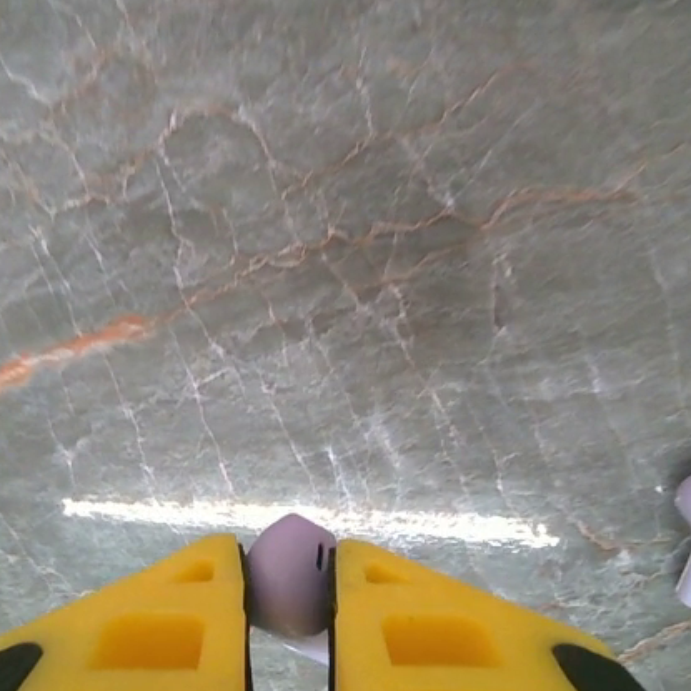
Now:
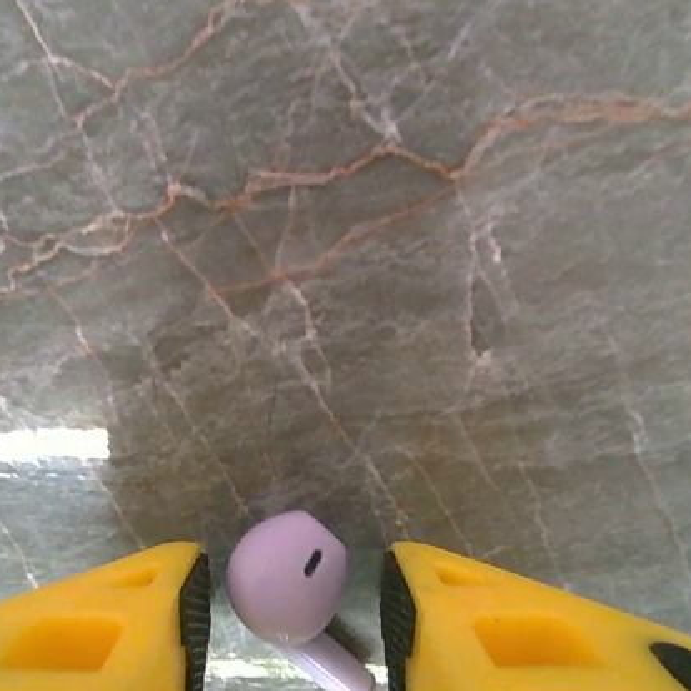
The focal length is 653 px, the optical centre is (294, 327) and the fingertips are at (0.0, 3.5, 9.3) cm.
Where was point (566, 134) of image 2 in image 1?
[545, 206]
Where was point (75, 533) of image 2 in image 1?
[253, 436]
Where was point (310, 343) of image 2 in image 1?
[402, 320]
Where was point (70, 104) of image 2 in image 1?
[279, 186]
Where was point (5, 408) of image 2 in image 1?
[222, 355]
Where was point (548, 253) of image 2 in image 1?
[537, 271]
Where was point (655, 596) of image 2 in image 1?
[614, 491]
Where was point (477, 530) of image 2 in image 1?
[500, 441]
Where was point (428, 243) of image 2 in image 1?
[470, 264]
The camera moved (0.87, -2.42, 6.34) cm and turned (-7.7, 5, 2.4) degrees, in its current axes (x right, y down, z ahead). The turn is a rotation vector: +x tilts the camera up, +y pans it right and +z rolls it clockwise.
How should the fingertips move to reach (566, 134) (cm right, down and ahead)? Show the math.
In image 1: (545, 206)
Lens distortion: small
With the camera's turn undone = (545, 206) rotated by (7.7, -5, -2.4) degrees = (482, 108)
Disparity in x = 482 − 566 = -84 px
Pixels from centre = 482 − 294 = 188 px
Depth = (focal length × move right − pixels from centre × move ahead) / disparity = (653 × 0.87 − 188 × 6.34) / (-84) = (568.11 − 1191.92) / (-84) = -623.81 / (-84) = 7.4 cm
Right of the camera = (x − centre x) × depth / focal length = (566 − 294) × 7.4 / 653 = 3.1 cm
Down from the camera = (y − centre y) × depth / focal length = (134 − 327) × 7.4 / 653 = -2.2 cm
Offset = (right, down, depth) − fingertips = (3.1, -2.2, 7.4) − (0.0, 3.5, 9.3) = (3.1, -5.7, -1.9) cm
Between the fingers? no
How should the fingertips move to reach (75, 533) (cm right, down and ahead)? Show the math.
In image 1: (253, 436)
Lens distortion: small
With the camera's turn undone = (253, 436) rotated by (7.7, -5, -2.4) degrees = (199, 351)
Disparity in y = 351 − 533 = -182 px
Pixels from centre = 351 − 327 = 24 px
Depth = (focal length × move down − pixels from centre × move ahead) / disparity = (653 × (-2.42) − 24 × 6.34) / (-182) = (-1580.26 − 152.16) / (-182) = -1732.42 / (-182) = 9.5 cm
Right of the camera = (x − centre x) × depth / focal length = (75 − 294) × 9.5 / 653 = -3.2 cm
Down from the camera = (y − centre y) × depth / focal length = (533 − 327) × 9.5 / 653 = 3.0 cm
Offset = (right, down, depth) − fingertips = (-3.2, 3.0, 9.5) − (0.0, 3.5, 9.3) = (-3.2, -0.5, 0.2) cm
Between the fingers? maybe
